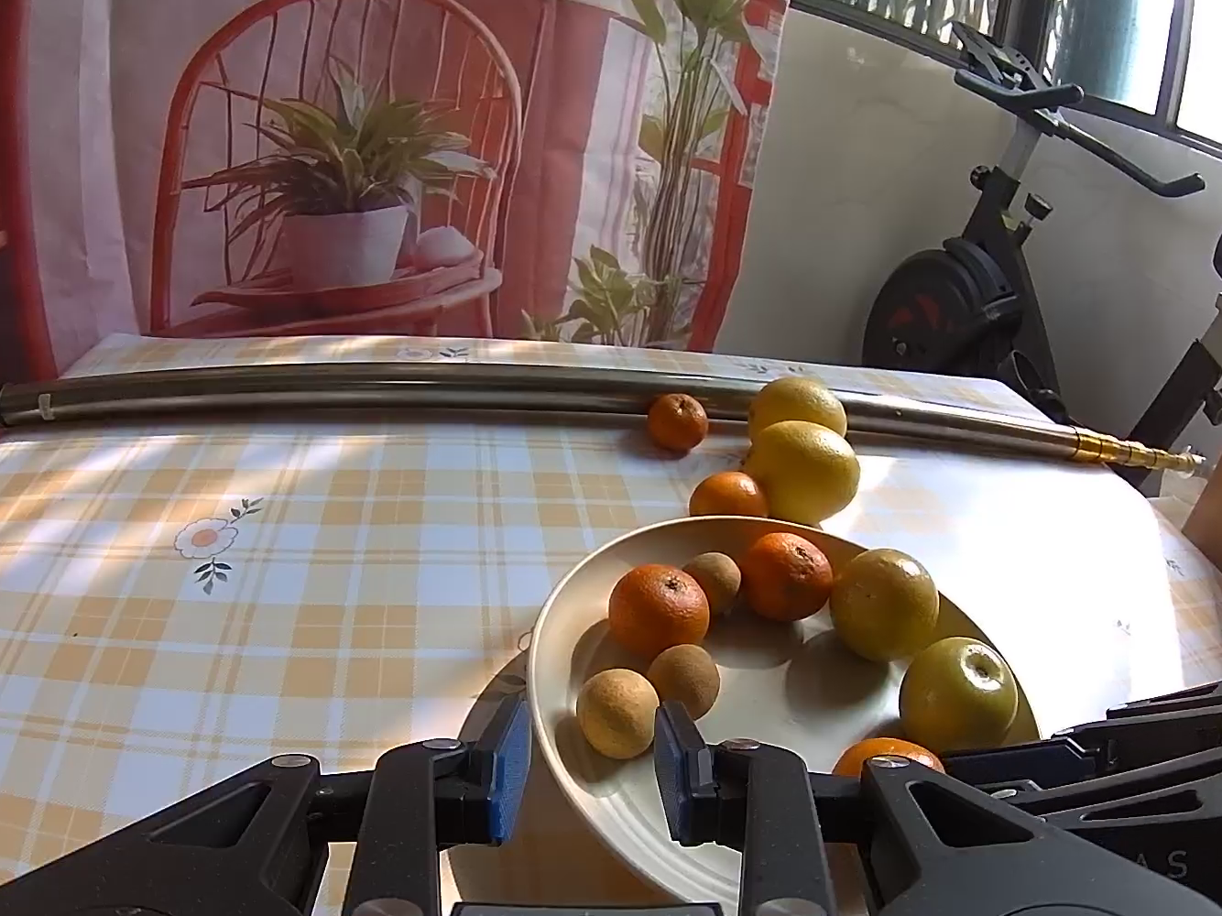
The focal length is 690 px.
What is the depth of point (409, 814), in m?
0.080
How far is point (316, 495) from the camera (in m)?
0.317
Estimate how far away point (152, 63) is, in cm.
37.2
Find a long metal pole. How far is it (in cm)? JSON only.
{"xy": [327, 387], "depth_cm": 37.2}
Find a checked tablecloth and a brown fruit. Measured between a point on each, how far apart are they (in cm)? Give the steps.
Checked tablecloth: pixel (144, 574), depth ≈ 25.5 cm
Brown fruit: pixel (616, 712), depth ≈ 20.5 cm
Gap in the image plane ≈ 20.6 cm
Depth gap = 25.5 − 20.5 = 5.0 cm
Total distance = √(gap in the image plane² + depth gap²) = √(20.6² + 5.0²) = 21.2 cm
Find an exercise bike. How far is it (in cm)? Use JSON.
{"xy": [1014, 299], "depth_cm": 99.8}
